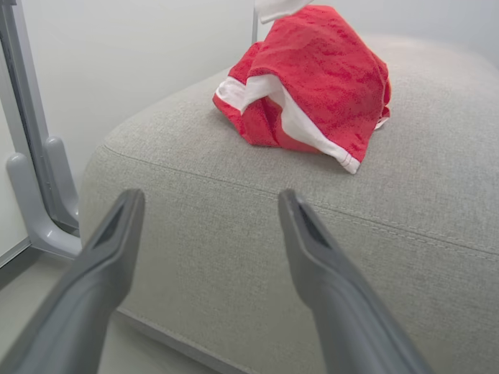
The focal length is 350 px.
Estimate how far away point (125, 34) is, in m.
0.777
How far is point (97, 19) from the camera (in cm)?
69.4
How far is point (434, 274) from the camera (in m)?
0.264
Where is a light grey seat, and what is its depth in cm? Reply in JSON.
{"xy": [469, 219], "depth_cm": 27.2}
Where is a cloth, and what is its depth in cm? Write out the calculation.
Pixel: (303, 94)
Edge pixels: (268, 145), (365, 46)
Apparent size = √((365 - 268)² + (145 - 46)²) = 139 px
Physical size ≈ 12.5 cm
Depth = focal length · physical size / apparent size = 350 · 12.5 / 139 = 31.5 cm
